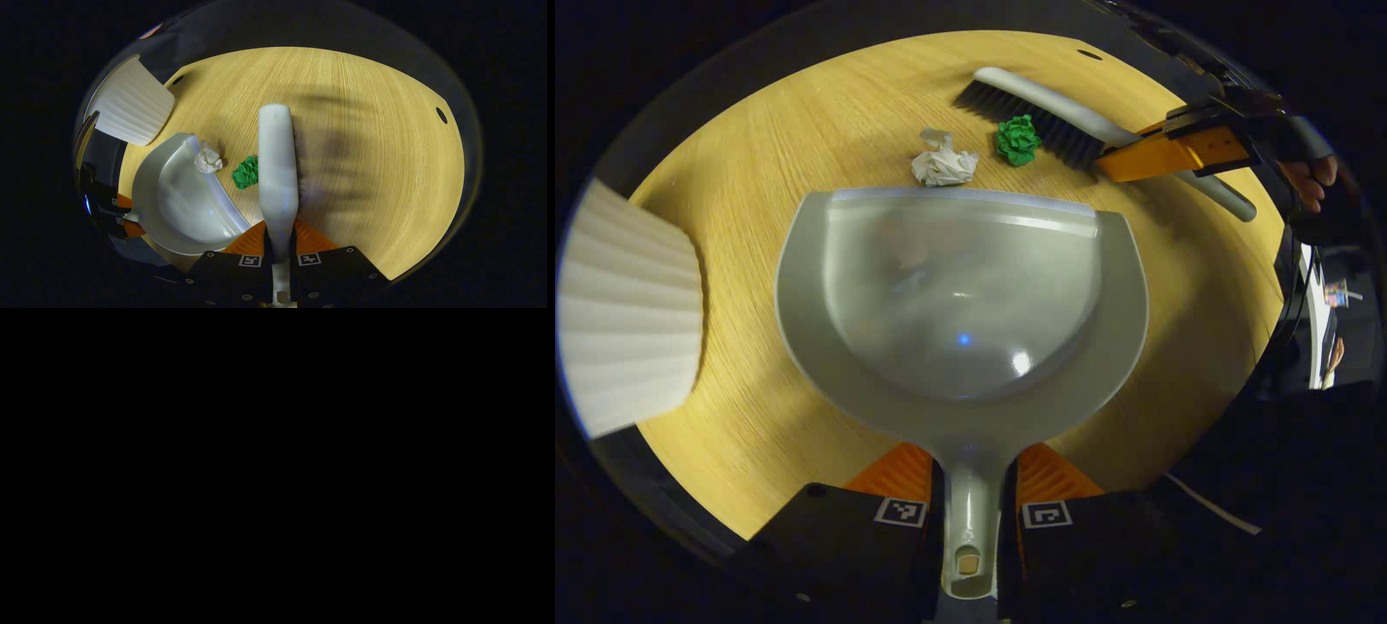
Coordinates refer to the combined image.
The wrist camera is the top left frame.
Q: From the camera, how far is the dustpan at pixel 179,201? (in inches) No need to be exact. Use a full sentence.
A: The dustpan at pixel 179,201 appears at a camera distance of 7 in.
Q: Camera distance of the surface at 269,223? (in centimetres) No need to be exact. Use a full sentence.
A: The camera is separated from the surface at 269,223 by 10 cm.
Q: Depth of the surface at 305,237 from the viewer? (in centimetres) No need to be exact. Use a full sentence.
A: In camera coordinates, the surface at 305,237 has a depth of 9 cm.
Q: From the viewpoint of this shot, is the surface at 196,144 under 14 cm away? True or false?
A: False.
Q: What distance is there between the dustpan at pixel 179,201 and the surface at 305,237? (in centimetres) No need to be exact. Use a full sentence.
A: The distance separating the dustpan at pixel 179,201 and the surface at 305,237 is roughly 19 cm.
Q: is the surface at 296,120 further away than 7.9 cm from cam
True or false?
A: True.
